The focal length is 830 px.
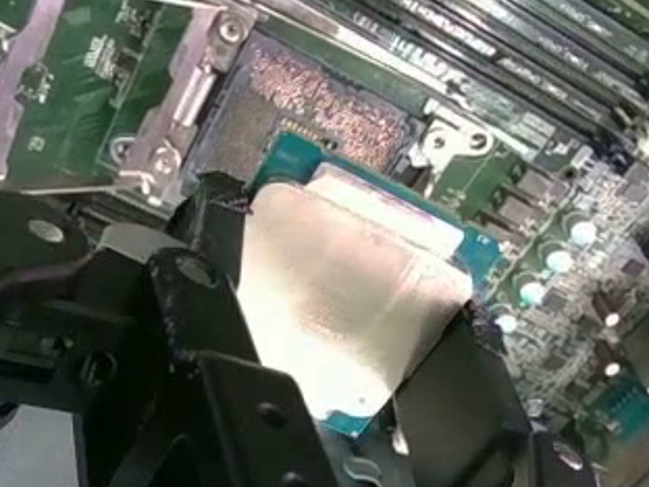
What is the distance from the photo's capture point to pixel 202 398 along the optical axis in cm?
8.4

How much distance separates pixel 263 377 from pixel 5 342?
0.03 m

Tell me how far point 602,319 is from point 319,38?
0.13 meters

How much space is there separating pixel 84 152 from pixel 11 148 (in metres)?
0.02

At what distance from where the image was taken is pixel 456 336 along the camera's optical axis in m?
0.15

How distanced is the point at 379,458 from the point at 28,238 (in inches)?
9.28

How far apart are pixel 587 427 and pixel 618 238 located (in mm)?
81

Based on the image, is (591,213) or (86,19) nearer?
(86,19)

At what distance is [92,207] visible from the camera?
0.877 ft

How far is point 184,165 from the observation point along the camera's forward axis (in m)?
0.26

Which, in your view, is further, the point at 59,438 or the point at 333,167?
the point at 59,438

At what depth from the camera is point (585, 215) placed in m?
0.27

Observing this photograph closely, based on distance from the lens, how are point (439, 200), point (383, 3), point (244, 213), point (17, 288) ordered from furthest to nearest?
point (439, 200) > point (383, 3) > point (244, 213) > point (17, 288)

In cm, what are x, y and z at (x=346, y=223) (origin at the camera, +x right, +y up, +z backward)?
(0.4, 0.3, -14.0)

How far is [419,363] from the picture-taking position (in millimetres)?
154

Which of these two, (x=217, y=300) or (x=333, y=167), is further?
(x=333, y=167)

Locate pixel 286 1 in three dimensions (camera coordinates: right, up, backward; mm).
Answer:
(-11, 67, -238)

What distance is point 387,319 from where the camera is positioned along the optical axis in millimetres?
149

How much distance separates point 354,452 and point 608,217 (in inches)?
4.87

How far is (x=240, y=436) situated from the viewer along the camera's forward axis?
78 mm

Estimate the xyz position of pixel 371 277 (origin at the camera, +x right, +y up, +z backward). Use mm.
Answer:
(8, -6, -145)

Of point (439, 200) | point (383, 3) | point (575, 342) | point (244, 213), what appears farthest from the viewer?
point (575, 342)

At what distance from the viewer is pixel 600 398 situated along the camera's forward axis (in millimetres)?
313
